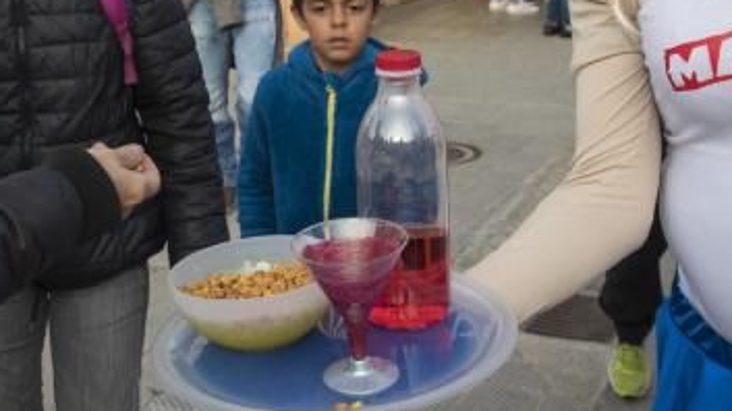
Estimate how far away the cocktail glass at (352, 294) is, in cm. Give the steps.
Edge pixels: (352, 217), (352, 400)
Actual size ≈ 25.4 cm
Apparent size = 400 - 217 = 183 px
Focal length ≈ 1390 px
Depth = focal length × actual size / apparent size = 1390 × 25.4 / 183 = 192.9 cm
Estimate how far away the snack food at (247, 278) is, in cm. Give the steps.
Edge pixels: (184, 292), (309, 272)
Actual size ≈ 19.7 cm
Apparent size = √((309 - 184)² + (292 - 272)²) = 127 px
Depth = focal length × actual size / apparent size = 1390 × 19.7 / 127 = 215.6 cm
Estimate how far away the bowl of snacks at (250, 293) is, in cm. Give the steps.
Edge pixels: (172, 294), (325, 296)
Actual size ≈ 22.2 cm
Apparent size = √((325 - 172)² + (296 - 294)²) = 153 px
Depth = focal length × actual size / apparent size = 1390 × 22.2 / 153 = 201.7 cm
